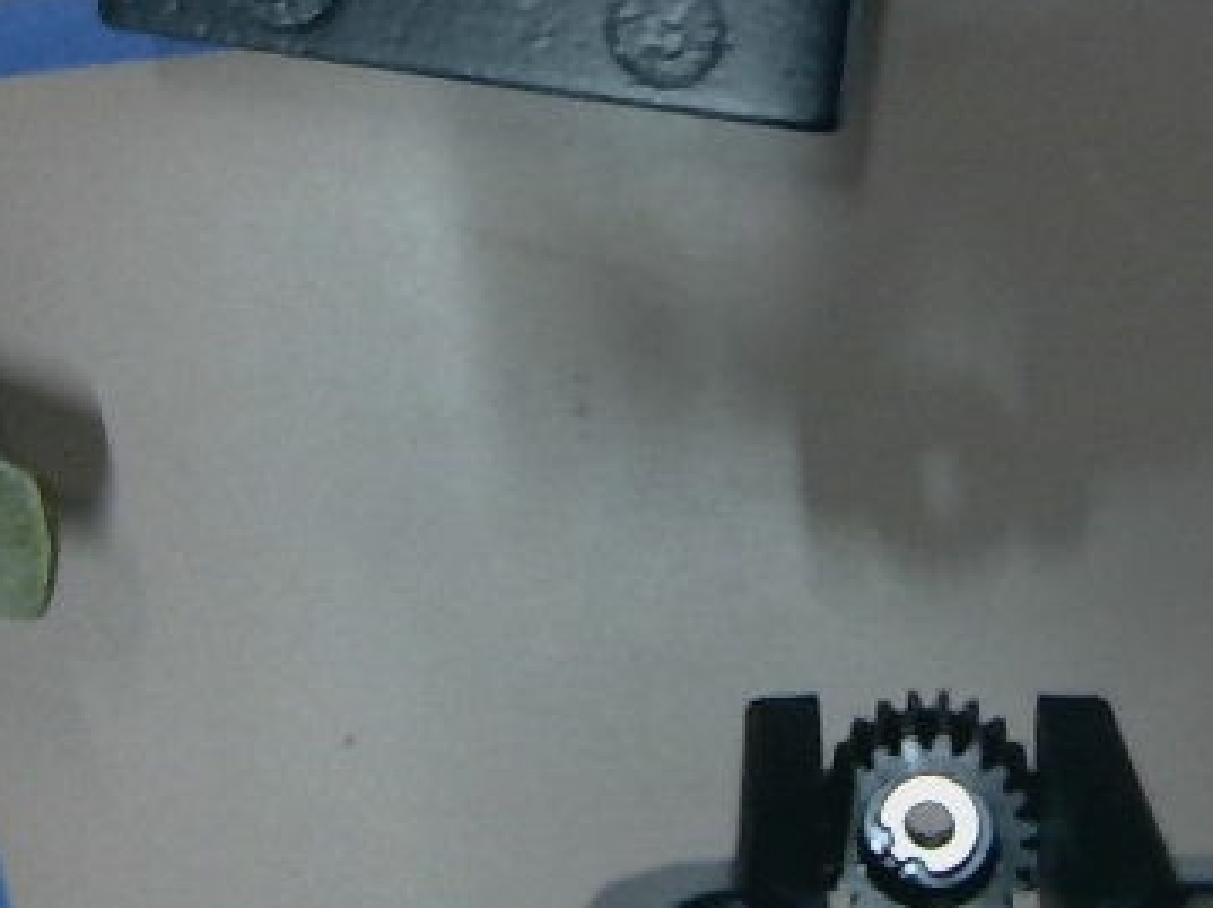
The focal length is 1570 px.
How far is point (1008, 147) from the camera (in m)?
0.20
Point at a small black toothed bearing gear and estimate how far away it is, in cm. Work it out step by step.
Position in the image: (936, 787)
Edge pixels: (845, 819), (1035, 819)
Apparent span = 1035 - 845 = 190 px
Physical span ≈ 1.7 cm
Distance from the camera = focal length * physical span / apparent span = 1570 * 1.7 / 190 = 14.0 cm
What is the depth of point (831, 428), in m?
0.20
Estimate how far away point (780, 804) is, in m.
0.14
